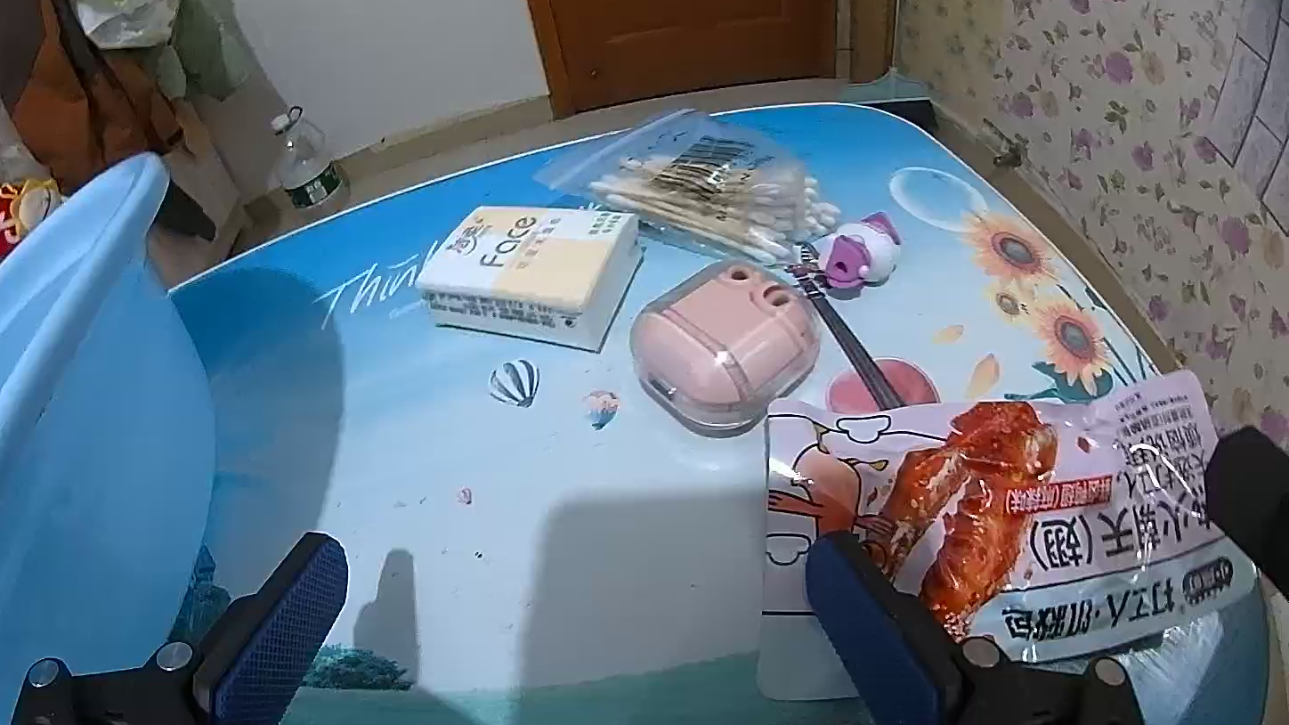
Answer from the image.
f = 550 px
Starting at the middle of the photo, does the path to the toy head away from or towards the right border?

towards

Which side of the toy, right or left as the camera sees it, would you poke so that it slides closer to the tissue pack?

right

